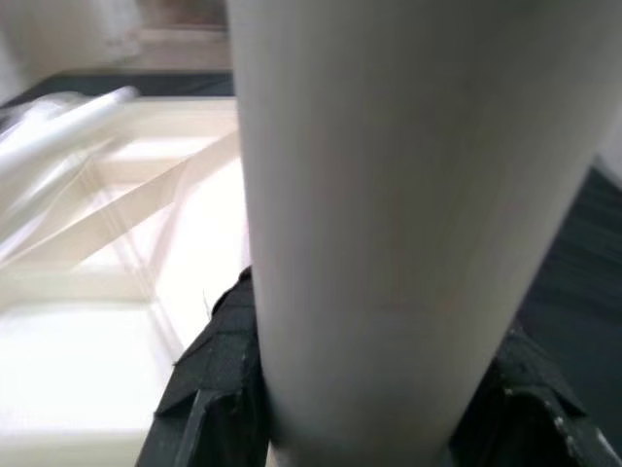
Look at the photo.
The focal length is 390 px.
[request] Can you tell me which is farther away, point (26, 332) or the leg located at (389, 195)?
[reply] point (26, 332)
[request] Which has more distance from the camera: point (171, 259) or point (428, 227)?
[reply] point (171, 259)
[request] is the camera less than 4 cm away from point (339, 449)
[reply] no
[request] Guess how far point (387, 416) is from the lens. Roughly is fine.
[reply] roughly 6 cm
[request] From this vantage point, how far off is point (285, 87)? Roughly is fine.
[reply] roughly 4 cm
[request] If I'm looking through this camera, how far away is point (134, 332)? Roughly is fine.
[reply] roughly 26 cm
